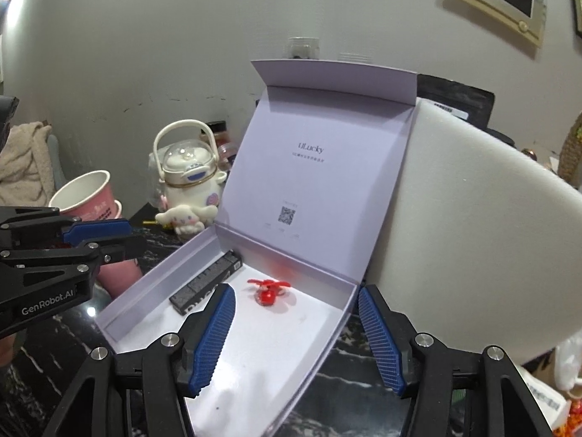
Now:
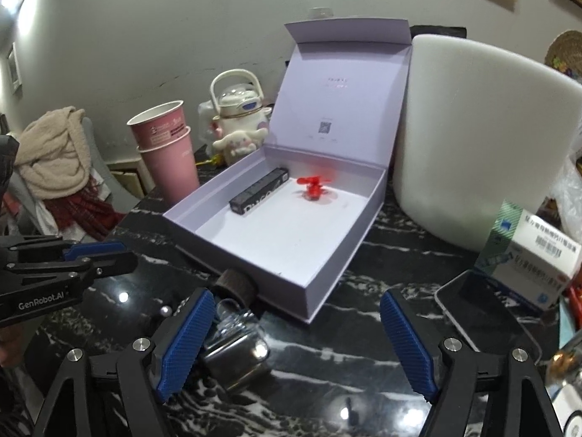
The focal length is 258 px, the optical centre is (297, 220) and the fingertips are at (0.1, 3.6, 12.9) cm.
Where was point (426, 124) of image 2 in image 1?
[414, 237]
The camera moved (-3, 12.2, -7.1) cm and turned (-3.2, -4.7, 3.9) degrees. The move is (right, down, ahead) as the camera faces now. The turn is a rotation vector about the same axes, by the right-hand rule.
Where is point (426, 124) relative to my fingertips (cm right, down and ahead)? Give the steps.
Same point in image 1: (414, 237)
Lens distortion: too large to triangulate
Depth ≈ 27.9 cm
Right of the camera ≈ 16.1 cm
Down from the camera ≈ -12.0 cm
Offset = (right, down, depth) − fingertips = (16.1, -12.0, 27.9) − (0.1, 3.6, 12.9) = (16.0, -15.6, 15.0) cm
If I closed now, would that point be between the fingertips? no
